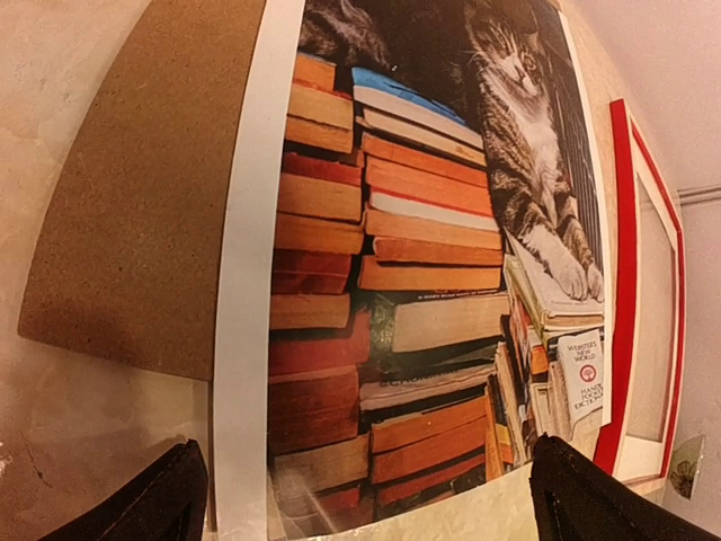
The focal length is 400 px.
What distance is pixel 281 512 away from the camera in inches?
4.46

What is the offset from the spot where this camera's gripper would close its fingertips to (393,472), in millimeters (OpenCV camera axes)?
(11, 27, 46)

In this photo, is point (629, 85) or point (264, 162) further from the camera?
point (629, 85)

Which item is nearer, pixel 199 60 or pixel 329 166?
pixel 199 60

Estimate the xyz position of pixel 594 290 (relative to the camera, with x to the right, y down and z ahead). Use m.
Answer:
(0.172, 0.014, 0.260)

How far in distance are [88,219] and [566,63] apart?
370mm

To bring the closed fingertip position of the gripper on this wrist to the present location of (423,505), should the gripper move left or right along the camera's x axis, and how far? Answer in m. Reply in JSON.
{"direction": "right", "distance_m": 0.024}

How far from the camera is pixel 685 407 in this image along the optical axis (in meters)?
0.571

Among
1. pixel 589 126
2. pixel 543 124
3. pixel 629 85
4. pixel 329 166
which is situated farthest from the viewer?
pixel 629 85

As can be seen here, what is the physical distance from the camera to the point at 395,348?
0.481 feet

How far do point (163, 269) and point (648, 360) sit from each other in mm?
494

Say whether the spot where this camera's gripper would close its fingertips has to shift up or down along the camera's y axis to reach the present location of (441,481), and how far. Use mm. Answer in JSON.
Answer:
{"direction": "down", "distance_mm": 40}

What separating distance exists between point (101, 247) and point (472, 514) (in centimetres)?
19.8

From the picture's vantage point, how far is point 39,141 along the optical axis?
0.275ft

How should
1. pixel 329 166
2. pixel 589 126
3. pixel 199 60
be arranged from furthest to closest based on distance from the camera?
pixel 589 126 > pixel 329 166 > pixel 199 60

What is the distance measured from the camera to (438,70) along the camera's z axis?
0.182 meters

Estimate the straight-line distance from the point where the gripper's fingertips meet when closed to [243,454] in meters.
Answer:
0.041

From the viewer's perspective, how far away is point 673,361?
474mm

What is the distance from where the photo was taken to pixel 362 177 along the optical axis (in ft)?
0.479

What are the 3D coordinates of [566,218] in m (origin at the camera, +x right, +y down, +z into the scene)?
(0.137, -0.035, 0.243)

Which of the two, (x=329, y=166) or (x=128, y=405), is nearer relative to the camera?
(x=128, y=405)

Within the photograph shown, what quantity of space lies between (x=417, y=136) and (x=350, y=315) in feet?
0.276

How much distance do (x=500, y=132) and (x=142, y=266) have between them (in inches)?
7.60

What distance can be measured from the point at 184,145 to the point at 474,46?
18.4cm

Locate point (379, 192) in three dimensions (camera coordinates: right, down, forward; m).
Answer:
(0.007, -0.030, 0.150)

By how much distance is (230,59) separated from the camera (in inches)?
4.66

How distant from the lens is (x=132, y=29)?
9.9cm
